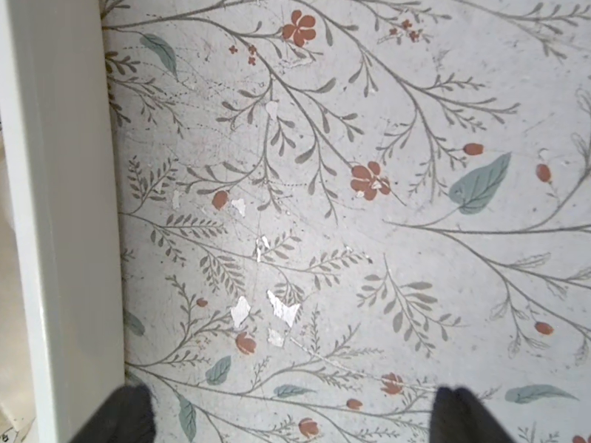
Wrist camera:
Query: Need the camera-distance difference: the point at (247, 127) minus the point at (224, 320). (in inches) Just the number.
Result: -1.8
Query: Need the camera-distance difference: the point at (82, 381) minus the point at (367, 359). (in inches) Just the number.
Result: -1.5
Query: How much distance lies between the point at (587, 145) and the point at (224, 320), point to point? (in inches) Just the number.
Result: 8.0
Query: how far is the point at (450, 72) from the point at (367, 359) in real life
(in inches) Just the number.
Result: 5.8
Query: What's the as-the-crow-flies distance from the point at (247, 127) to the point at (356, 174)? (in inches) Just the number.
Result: 2.3
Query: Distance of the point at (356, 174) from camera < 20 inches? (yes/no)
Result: yes
